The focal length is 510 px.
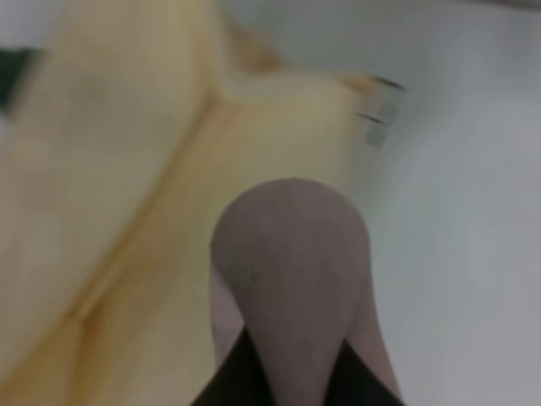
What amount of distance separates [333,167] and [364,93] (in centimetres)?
6.3

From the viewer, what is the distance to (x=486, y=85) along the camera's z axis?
348 mm

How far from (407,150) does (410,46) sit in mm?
80

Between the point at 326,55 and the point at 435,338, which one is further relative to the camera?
the point at 326,55

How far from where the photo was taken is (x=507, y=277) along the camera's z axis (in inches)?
12.51

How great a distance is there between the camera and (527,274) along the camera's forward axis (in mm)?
313

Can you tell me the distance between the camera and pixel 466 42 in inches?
14.19

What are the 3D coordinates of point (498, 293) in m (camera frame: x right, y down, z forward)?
(0.142, 0.054, 0.319)

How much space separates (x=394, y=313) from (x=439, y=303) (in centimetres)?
3.0

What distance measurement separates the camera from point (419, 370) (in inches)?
12.99

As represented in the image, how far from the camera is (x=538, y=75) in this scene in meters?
0.334

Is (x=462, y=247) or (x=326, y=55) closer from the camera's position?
(x=462, y=247)

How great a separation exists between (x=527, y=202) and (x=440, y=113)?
0.272 feet

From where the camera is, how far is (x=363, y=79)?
37.7 cm

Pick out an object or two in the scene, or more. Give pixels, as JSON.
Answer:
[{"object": "bag", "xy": [127, 195]}, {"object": "peach", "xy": [292, 262]}]

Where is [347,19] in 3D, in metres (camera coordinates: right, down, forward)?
(0.062, -0.146, 0.402)

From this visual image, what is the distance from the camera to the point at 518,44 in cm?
34.4

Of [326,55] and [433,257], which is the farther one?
[326,55]
